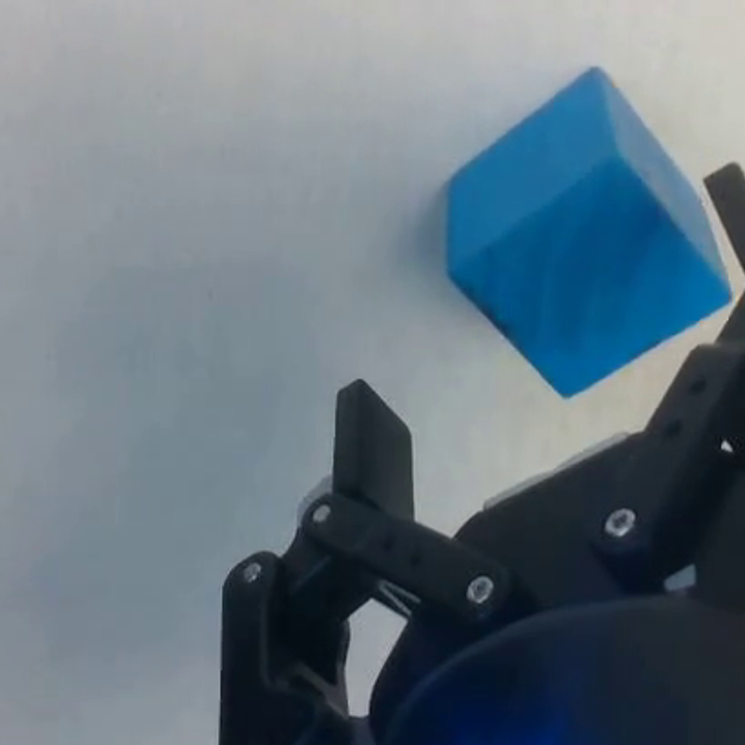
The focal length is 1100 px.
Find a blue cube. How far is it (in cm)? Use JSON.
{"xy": [580, 232], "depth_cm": 25.3}
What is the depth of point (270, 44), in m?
0.279
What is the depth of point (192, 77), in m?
0.286
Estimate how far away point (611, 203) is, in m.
0.248
